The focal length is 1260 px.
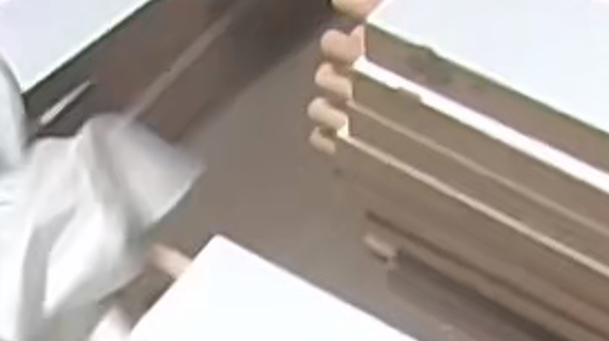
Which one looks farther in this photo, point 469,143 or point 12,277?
point 469,143

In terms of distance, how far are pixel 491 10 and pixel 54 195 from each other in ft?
0.424

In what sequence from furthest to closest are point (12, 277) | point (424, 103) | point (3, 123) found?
point (3, 123)
point (424, 103)
point (12, 277)

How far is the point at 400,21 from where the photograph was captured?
0.352 m

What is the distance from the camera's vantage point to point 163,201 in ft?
1.235

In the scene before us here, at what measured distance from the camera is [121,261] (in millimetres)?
336

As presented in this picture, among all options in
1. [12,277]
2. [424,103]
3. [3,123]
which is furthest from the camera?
[3,123]

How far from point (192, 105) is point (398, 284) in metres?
0.117

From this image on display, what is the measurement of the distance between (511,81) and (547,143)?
0.77 inches

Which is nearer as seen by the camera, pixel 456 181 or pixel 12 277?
pixel 12 277

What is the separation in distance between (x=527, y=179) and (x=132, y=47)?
0.667 ft

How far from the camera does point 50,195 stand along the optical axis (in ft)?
1.103

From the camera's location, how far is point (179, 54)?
509mm

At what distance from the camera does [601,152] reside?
33.2cm

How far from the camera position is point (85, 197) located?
33.8cm

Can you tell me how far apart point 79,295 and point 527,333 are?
0.166 meters

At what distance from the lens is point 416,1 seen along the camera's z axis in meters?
0.356

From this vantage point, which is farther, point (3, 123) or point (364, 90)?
point (3, 123)

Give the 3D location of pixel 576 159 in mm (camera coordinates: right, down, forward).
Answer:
(72, -3, 338)

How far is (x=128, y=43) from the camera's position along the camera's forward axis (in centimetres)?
50.0

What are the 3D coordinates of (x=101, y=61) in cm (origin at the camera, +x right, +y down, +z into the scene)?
(-8.0, -4.3, 49.5)

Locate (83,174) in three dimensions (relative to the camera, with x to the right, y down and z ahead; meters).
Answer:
(-0.061, 0.001, 0.346)
